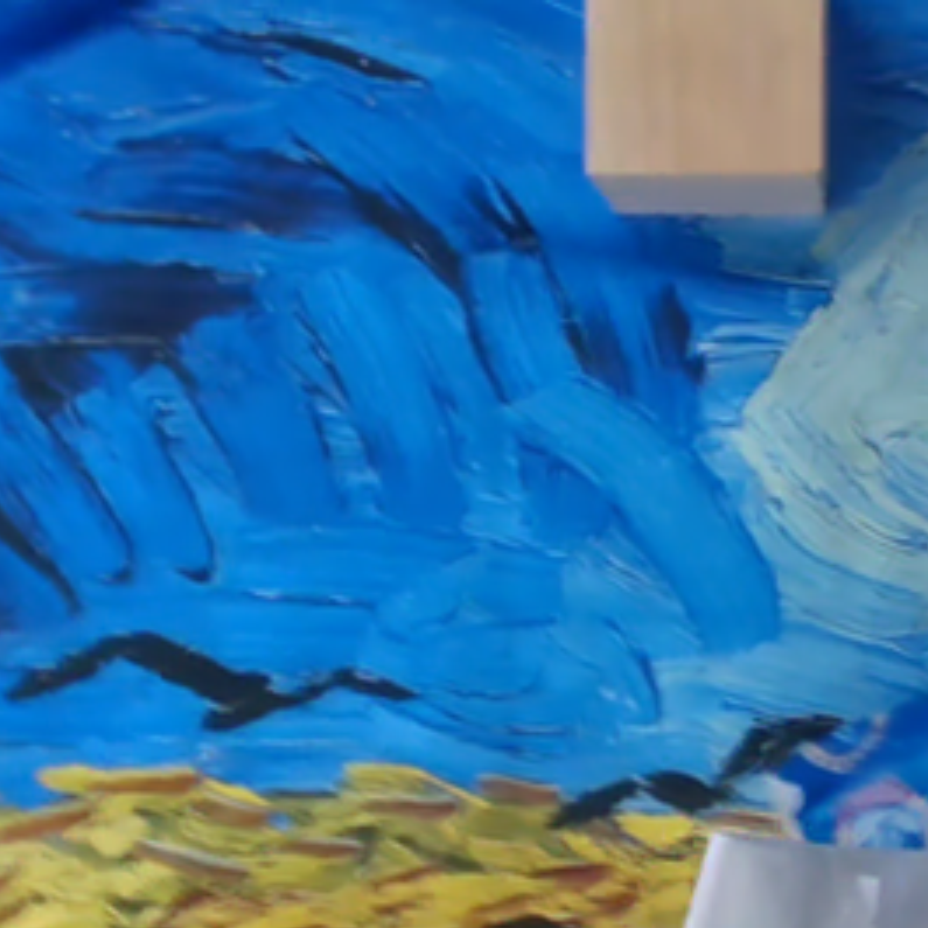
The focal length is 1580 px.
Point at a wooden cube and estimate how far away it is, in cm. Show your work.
Pixel: (709, 68)
Edge pixels: (590, 108), (824, 108)
Apparent span = 824 - 590 = 234 px
Real span ≈ 5.8 cm
Depth = focal length * real span / apparent span = 1580 * 5.8 / 234 = 39.2 cm
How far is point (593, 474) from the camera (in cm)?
45.6
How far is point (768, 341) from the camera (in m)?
0.446
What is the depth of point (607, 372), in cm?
45.3
